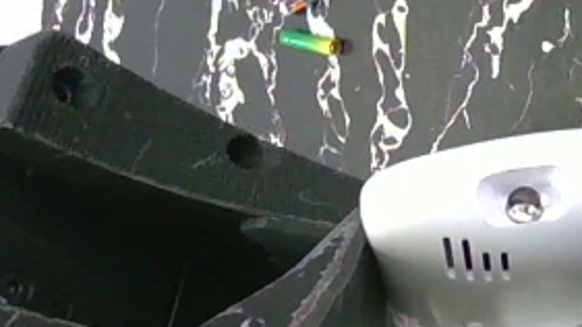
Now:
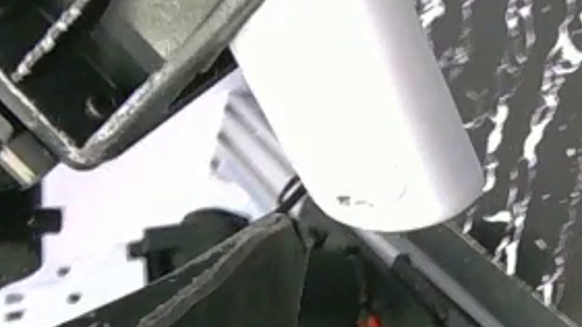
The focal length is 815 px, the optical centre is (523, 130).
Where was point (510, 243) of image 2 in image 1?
hidden
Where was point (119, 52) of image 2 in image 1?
out of view
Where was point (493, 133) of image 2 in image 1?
hidden
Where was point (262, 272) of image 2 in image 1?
on the gripper
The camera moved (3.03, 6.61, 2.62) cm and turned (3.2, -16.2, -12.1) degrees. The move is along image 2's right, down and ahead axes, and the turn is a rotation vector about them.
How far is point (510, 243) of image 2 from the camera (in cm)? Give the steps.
Same point in image 1: hidden, so can't triangulate
Depth by eye ≈ 46.7 cm
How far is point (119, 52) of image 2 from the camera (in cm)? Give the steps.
Same point in image 1: out of view, so can't triangulate
Depth by eye ≈ 17.5 cm
